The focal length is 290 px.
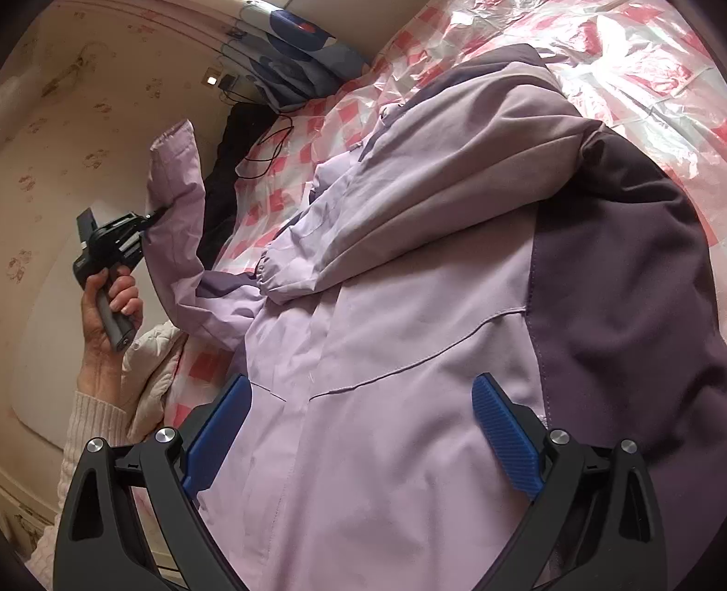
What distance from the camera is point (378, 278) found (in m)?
0.207

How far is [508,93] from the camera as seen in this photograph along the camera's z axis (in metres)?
0.120

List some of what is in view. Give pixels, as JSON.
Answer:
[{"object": "glossy red-and-white checked plastic sheet", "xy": [616, 56]}, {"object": "cream ribbed knitted sleeve", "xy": [95, 425]}]

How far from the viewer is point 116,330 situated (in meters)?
0.260

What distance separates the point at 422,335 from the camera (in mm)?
141

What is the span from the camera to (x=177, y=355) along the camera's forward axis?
490 mm

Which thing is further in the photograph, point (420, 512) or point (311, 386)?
point (311, 386)

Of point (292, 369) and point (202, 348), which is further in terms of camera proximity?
point (202, 348)

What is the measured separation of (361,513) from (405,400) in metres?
0.066

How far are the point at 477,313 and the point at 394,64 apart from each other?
65.6cm

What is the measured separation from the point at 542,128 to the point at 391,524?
0.198 metres

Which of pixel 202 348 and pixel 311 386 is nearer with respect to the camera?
pixel 311 386

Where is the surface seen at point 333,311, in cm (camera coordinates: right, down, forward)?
(-2.5, 1.3, 23.8)

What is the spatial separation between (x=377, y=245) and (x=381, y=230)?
0.046 feet

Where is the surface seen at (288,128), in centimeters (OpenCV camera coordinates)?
(-21.2, -47.8, 70.1)

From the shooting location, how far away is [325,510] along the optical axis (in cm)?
13.2

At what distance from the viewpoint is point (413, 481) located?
99 mm

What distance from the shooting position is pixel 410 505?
0.309 ft
